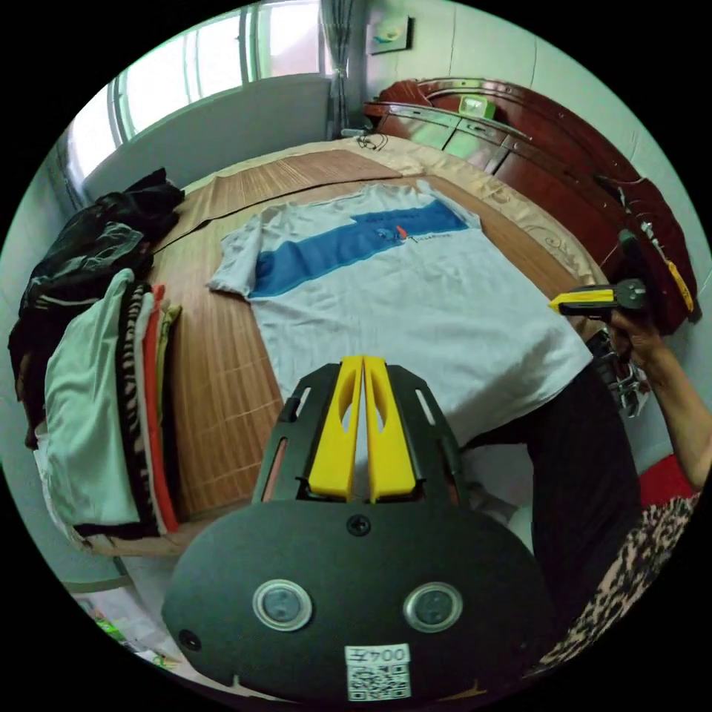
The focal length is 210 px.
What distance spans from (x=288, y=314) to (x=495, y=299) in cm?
45.9

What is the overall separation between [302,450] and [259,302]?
15.40 inches

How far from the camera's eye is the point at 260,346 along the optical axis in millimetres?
363

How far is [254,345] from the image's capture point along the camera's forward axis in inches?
14.29

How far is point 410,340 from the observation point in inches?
14.41

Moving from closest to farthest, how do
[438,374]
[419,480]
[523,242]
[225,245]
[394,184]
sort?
1. [419,480]
2. [438,374]
3. [225,245]
4. [523,242]
5. [394,184]

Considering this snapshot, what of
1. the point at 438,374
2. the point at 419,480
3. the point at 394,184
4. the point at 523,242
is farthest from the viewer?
the point at 394,184

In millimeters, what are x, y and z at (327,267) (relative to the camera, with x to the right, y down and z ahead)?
(-75, -217, 450)

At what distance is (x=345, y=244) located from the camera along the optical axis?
487 millimetres

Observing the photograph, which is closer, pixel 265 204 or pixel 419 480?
pixel 419 480

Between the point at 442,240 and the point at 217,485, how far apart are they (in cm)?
75.9

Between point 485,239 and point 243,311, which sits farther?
point 485,239

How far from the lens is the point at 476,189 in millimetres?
721

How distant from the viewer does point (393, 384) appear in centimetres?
10.1

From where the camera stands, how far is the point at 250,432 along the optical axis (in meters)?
0.294

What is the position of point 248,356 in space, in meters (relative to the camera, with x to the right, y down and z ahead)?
(-0.206, -0.010, 0.353)

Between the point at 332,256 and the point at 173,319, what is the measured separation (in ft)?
1.384

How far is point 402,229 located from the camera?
0.525 meters

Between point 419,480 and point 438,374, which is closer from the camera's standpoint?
point 419,480

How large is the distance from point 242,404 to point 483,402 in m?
0.418

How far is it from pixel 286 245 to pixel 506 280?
0.586 m

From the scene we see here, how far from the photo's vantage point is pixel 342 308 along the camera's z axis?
15.58 inches

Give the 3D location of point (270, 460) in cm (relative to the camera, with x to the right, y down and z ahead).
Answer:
(-3.2, 3.5, 6.6)
